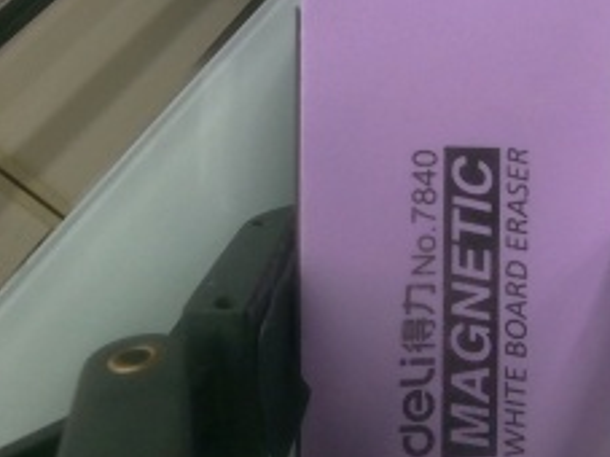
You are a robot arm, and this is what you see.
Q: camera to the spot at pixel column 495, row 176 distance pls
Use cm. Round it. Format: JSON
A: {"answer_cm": 8}
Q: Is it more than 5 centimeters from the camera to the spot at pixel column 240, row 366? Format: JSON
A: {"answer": true}
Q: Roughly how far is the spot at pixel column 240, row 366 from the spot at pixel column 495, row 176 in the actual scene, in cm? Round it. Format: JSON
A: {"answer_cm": 4}
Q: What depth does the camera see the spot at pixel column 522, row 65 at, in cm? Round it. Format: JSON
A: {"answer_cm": 8}
